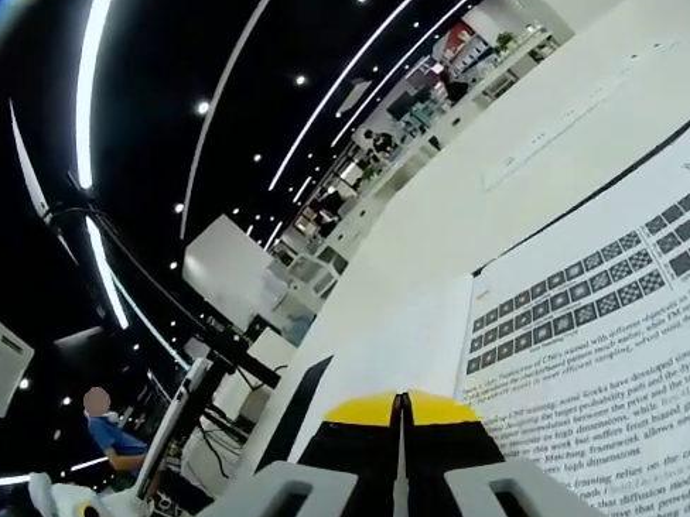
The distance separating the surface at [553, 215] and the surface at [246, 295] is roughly 433.6 cm.
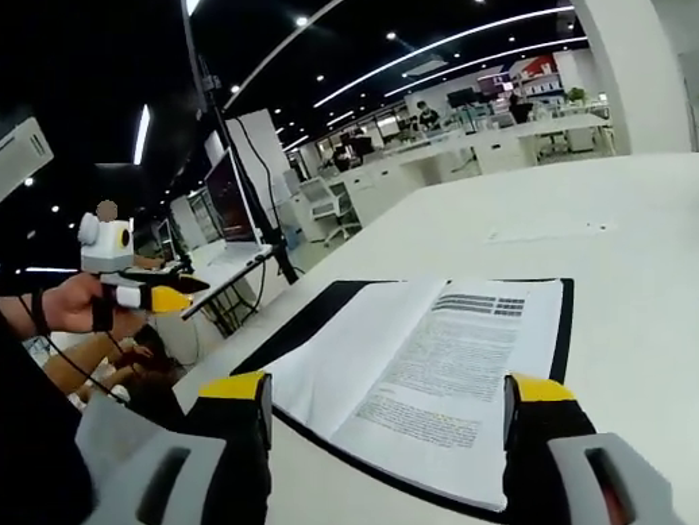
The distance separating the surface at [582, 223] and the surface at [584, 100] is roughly 533.4 cm.
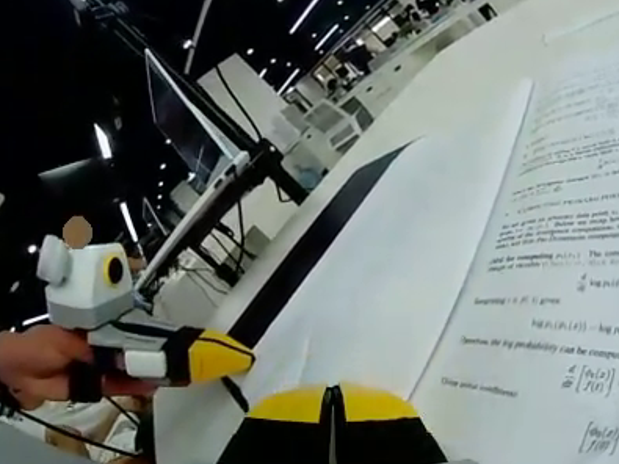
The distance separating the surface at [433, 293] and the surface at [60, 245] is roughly 26.5 cm.
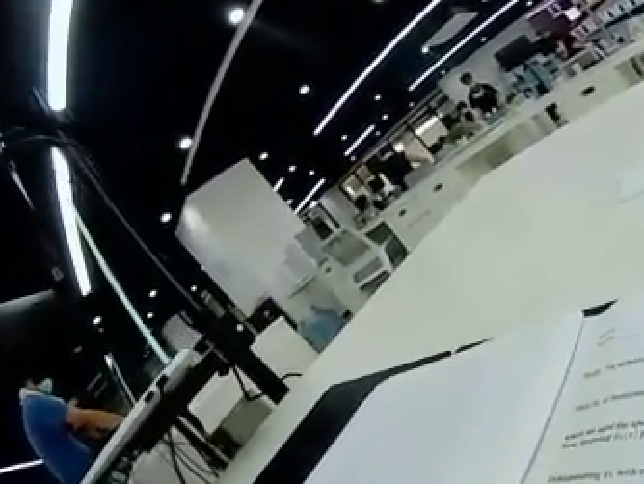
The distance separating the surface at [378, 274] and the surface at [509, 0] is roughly 510.6 cm.
